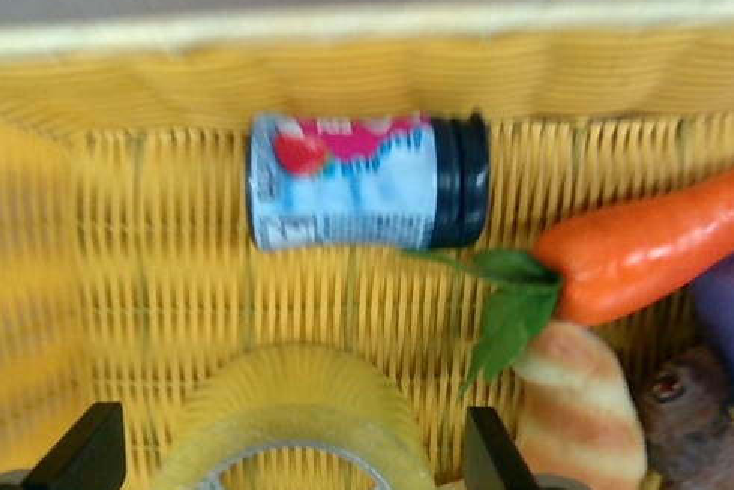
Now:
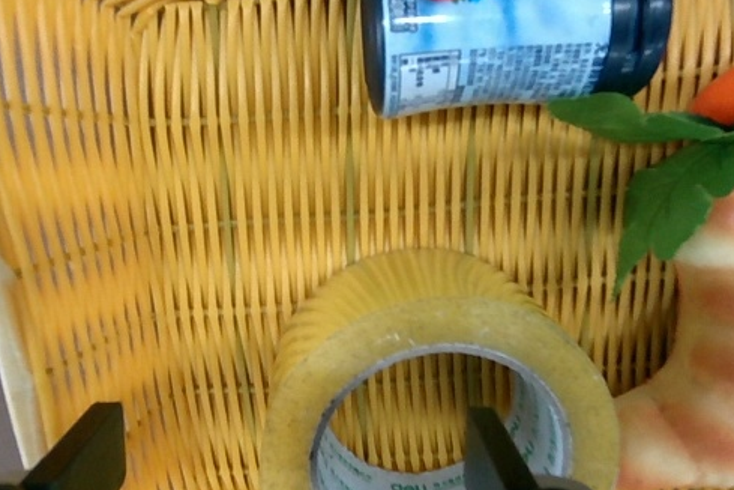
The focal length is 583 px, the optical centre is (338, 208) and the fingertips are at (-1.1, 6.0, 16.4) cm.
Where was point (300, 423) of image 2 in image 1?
out of view
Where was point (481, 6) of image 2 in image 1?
[333, 184]
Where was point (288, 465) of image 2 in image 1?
out of view
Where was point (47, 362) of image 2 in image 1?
out of view
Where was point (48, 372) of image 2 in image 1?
out of view
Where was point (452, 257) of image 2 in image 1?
[329, 356]
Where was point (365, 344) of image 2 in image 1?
[232, 438]
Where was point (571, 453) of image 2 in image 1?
out of view
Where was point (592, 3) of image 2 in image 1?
[421, 186]
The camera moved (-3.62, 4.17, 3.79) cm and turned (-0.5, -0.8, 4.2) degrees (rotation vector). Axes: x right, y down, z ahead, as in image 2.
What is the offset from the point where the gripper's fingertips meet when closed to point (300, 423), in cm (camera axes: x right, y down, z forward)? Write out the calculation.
In image 1: out of view, so can't triangulate
Depth ~ 17.3 cm
Right of the camera = (x - centre x) * depth / focal length = (300 - 338) * 17.3 / 583 = -1.1 cm
Down from the camera = (y - centre y) * depth / focal length = (423 - 208) * 17.3 / 583 = 6.4 cm
From the fingertips = (right, down, depth) - fingertips = (-1.1, 6.4, 17.3) - (-1.1, 6.0, 16.4) = (0.0, 0.4, 0.9) cm
Between the fingers? maybe
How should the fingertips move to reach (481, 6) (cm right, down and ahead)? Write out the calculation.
In image 1: (333, 184)
Lens distortion: small
Corrected for the turn = (333, 184) rotated by (0.5, 0.8, -4.2) degrees = (339, 179)
Shift in y = 179 - 6 = 173 px
Pixels from centre = 179 - 208 = -29 px
Depth = (focal length * move down - pixels from centre * move ahead) / shift = (583 * 4.17 - (-29) * 3.79) / 173 = (2431.11 - (-109.91)) / 173 = 2541.02 / 173 = 14.7 cm
Right of the camera = (x - centre x) * depth / focal length = (481 - 338) * 14.7 / 583 = 3.6 cm
Down from the camera = (y - centre y) * depth / focal length = (6 - 208) * 14.7 / 583 = -5.1 cm
From the fingertips = (right, down, depth) - fingertips = (3.6, -5.1, 14.7) - (-1.1, 6.0, 16.4) = (4.7, -11.1, -1.7) cm
Between the fingers? no
